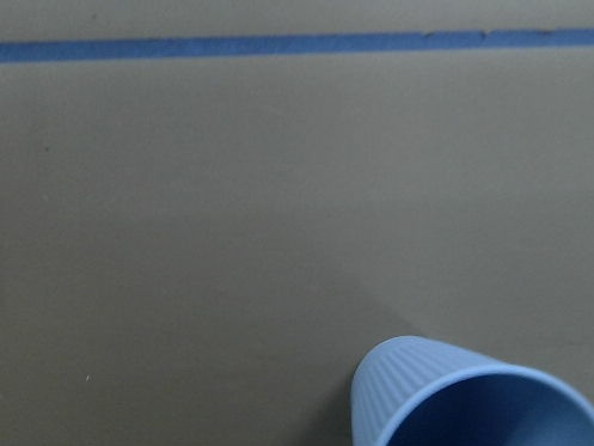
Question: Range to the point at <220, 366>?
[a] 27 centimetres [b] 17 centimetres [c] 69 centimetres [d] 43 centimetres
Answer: a

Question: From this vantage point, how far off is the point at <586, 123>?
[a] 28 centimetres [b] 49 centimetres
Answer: a

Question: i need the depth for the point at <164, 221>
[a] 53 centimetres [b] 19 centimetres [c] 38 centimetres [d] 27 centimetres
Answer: d

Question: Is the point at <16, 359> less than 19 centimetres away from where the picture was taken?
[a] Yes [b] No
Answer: b

